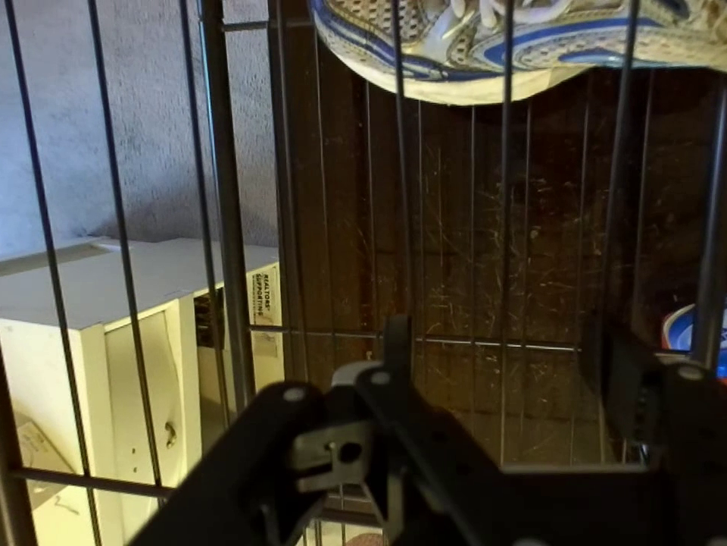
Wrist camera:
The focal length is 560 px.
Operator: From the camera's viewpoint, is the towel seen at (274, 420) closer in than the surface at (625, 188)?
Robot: Not in this picture
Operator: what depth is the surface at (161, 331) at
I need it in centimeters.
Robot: 91.0
